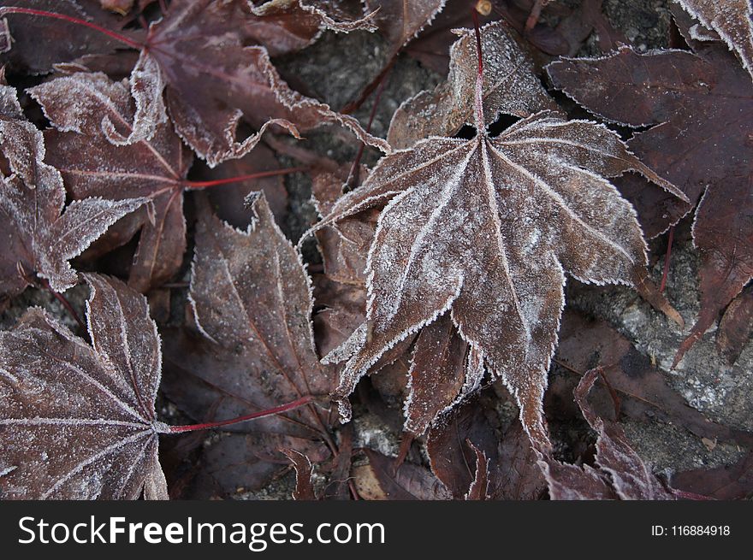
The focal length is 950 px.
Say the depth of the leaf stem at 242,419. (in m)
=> 0.178
